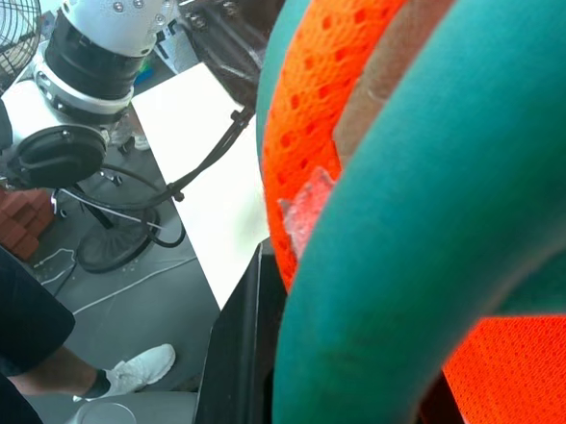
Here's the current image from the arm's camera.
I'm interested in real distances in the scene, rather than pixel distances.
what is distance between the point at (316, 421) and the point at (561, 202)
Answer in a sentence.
A straight line from the point at (316, 421) to the point at (561, 202) would be 4.3 cm long.

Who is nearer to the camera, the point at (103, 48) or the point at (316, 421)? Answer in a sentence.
Of the point at (103, 48) and the point at (316, 421), the lower depth value goes to the point at (316, 421).

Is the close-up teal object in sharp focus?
No, it's blurry

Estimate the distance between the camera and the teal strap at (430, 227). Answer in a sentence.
Along the camera's viewing axis, the teal strap at (430, 227) is 4.5 cm out.

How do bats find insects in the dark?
Many bats use echolocation, making calls and listening for the echoes.

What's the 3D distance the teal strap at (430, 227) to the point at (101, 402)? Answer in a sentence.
A straight line from the teal strap at (430, 227) to the point at (101, 402) would be 41.7 cm long.

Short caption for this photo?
Robot arm behind teal and orange material

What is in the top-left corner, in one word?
Fan

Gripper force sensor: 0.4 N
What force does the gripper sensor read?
0.4 N

